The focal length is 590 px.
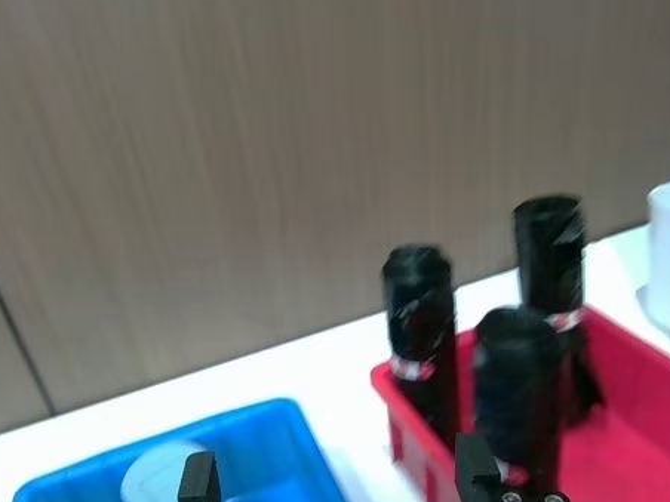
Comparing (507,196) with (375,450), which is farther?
(507,196)

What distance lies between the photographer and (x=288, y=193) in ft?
1.649

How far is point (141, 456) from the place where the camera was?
321 mm

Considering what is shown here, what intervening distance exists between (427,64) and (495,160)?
12.4 cm

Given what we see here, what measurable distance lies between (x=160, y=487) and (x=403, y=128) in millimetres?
356

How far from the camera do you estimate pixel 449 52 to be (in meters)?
0.510

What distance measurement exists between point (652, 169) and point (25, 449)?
0.686m

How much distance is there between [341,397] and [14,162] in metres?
0.308

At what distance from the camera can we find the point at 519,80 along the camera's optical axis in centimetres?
54.8

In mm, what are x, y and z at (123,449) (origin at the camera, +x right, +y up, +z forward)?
(-129, -121, 345)

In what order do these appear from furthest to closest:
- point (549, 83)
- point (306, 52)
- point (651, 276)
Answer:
point (549, 83)
point (651, 276)
point (306, 52)

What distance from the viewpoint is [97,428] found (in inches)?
18.76

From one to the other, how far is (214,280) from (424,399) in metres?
0.226

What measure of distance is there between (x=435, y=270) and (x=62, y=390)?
1.137ft

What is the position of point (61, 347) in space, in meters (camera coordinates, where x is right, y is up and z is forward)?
(-0.228, -0.080, 0.474)

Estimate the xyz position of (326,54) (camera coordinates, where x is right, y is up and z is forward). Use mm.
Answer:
(-7, 156, 469)

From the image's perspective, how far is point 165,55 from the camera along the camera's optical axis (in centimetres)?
42.4

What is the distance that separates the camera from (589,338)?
426 millimetres

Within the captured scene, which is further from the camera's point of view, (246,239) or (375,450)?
(246,239)

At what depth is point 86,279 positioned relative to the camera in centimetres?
46.2

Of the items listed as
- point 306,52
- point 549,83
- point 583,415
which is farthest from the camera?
point 549,83

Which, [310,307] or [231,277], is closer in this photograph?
[231,277]

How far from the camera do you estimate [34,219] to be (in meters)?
0.430
